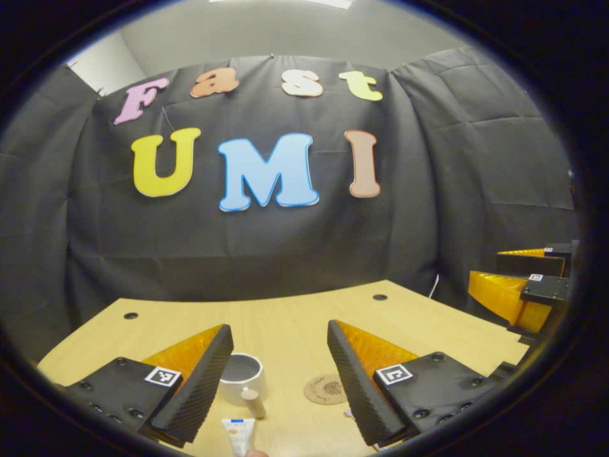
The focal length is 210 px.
- From the camera, how far is pixel (329, 180) (centimeters)? Roughly is fine.
- Roughly 83 centimetres from the viewpoint.
- Pixel (365, 99) is how far from the camera (centimeters)? Roughly is fine.
- It's about 82 centimetres away.
- If I drew a straight line from pixel (299, 276) to pixel (169, 321), how long would it be (centimeters)? Roughly is fine.
- Around 54 centimetres, point to point.
- Which is further off, pixel (169, 321) or pixel (141, 153)?
- Pixel (141, 153) is more distant.
- what is distance of pixel (294, 216) to the camera
[centimeters] Roughly is fine.
- 79 centimetres or so.
- Is pixel (299, 276) more distant from the camera than 150 centimetres? Reply YES or NO.
- NO
